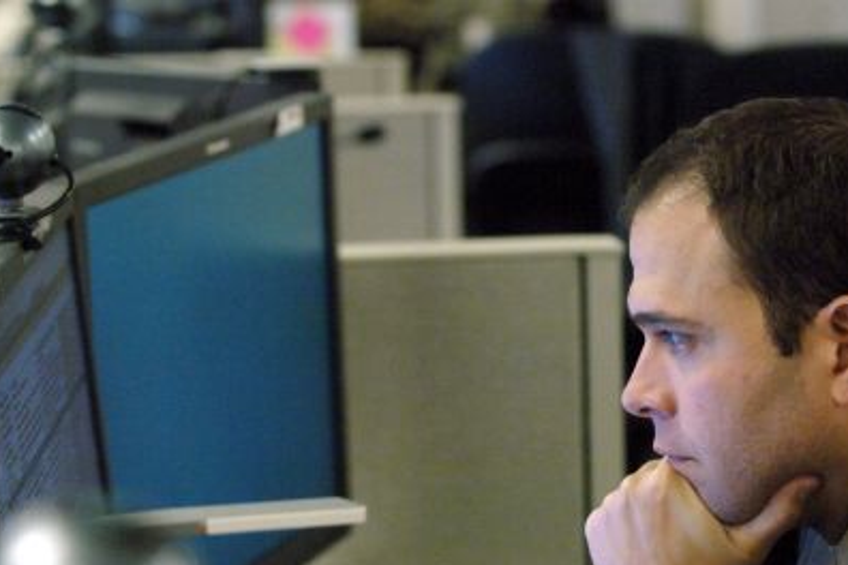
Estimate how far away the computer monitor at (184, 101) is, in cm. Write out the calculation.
Opposite edges: (59, 153), (316, 70)
Actual span: about 20.9 cm
Span in the image = sqrt((316 - 59)^2 + (153 - 70)^2) = 270 px
Focal length: about 4070 px
Distance from the camera = focal length * actual span / span in the image = 4070 * 20.9 / 270 = 315.0 cm
